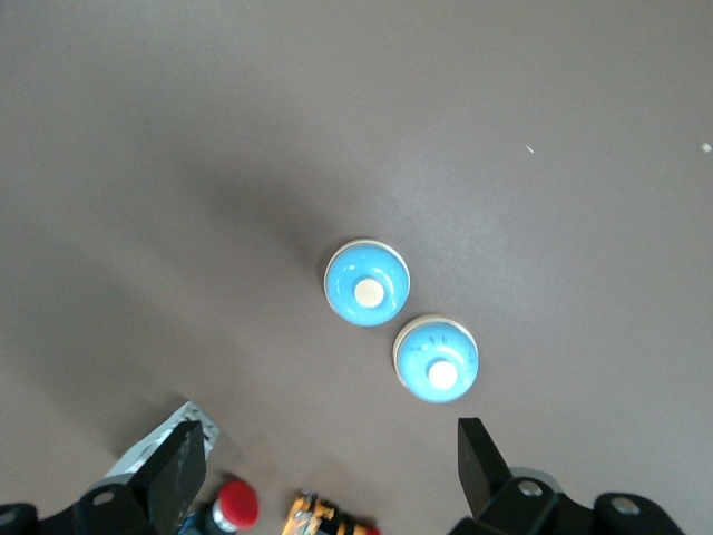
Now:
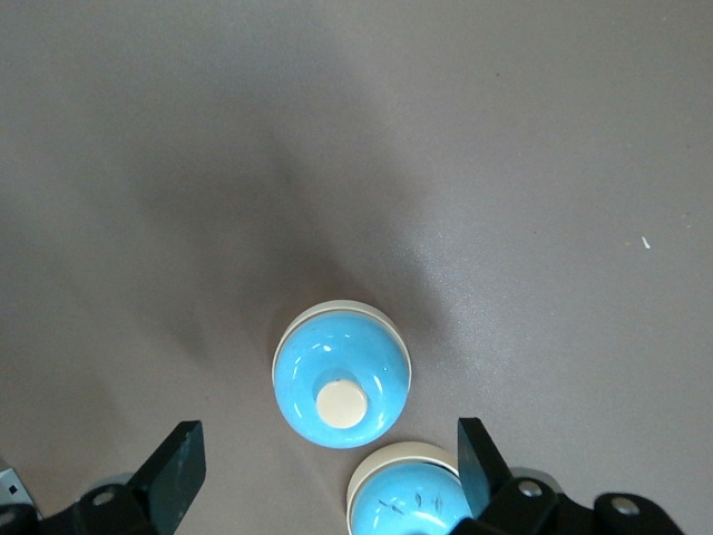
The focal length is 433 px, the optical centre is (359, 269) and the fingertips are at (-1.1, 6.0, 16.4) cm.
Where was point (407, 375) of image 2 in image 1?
[404, 271]
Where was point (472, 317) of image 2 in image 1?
[437, 227]
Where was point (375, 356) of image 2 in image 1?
[382, 263]
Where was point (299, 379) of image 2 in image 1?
[341, 288]
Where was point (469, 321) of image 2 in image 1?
[436, 230]
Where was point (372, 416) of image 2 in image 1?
[389, 296]
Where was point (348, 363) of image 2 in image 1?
[366, 271]
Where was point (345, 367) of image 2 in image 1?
[366, 273]
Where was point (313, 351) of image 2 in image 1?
[345, 270]
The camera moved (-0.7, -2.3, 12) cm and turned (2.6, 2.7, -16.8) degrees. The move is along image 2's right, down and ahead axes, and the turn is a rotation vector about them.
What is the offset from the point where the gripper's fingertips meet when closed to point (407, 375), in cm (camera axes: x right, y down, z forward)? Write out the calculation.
Match in image 1: (404, 271)
Lens distortion: small
Corrected for the turn = (404, 271) rotated by (-2.6, -2.7, 16.8) degrees = (378, 300)
Shift in y = 300 - 375 = -75 px
Pixels from centre = 300 - 269 = 31 px
Depth = (focal length * move down - pixels from centre * move ahead) / shift = (433 * (-2.3) - 31 * 12) / (-75) = (-995.9 - 372) / (-75) = -1367.9 / (-75) = 18.2 cm
Right of the camera = (x - centre x) * depth / focal length = (407 - 359) * 18.2 / 433 = 2.0 cm
Down from the camera = (y - centre y) * depth / focal length = (375 - 269) * 18.2 / 433 = 4.5 cm
From the fingertips = (right, down, depth) - fingertips = (2.0, 4.5, 18.2) - (-1.1, 6.0, 16.4) = (3.1, -1.5, 1.8) cm
If I closed now, would that point be between the fingertips? no
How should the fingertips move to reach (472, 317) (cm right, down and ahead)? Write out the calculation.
Match in image 1: (437, 227)
Lens distortion: small
Corrected for the turn = (437, 227) rotated by (-2.6, -2.7, 16.8) degrees = (422, 268)
Shift in x = 422 - 472 = -50 px
Pixels from centre = 422 - 359 = 63 px
Depth = (focal length * move right - pixels from centre * move ahead) / shift = (433 * (-0.7) - 63 * 12) / (-50) = (-303.1 - 756) / (-50) = -1059.1 / (-50) = 21.2 cm
Right of the camera = (x - centre x) * depth / focal length = (472 - 359) * 21.2 / 433 = 5.5 cm
Down from the camera = (y - centre y) * depth / focal length = (317 - 269) * 21.2 / 433 = 2.4 cm
From the fingertips = (right, down, depth) - fingertips = (5.5, 2.4, 21.2) - (-1.1, 6.0, 16.4) = (6.6, -3.6, 4.8) cm
If I closed now, would that point be between the fingertips? no
